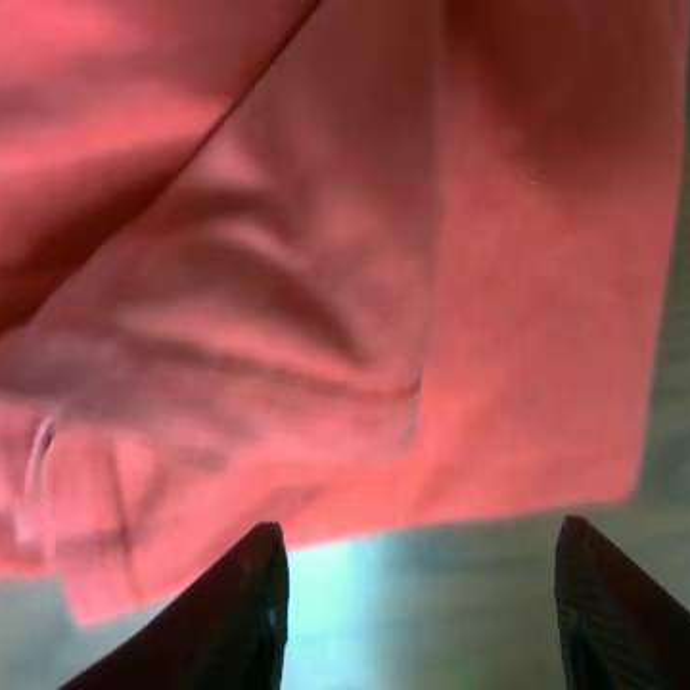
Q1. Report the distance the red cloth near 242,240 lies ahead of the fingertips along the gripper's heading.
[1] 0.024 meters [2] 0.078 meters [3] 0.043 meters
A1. 2

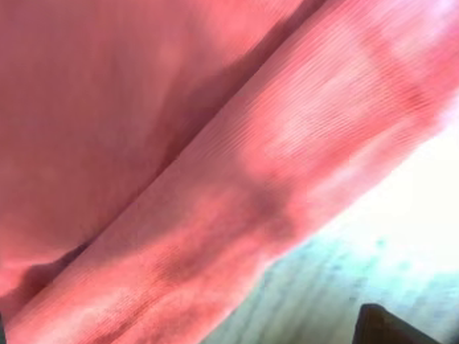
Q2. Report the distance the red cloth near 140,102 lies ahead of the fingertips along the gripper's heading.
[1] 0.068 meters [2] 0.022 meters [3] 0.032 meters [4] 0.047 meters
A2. 3

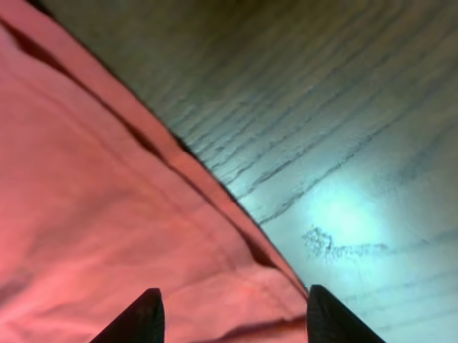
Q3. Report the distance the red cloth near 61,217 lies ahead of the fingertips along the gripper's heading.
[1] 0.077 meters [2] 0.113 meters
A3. 1

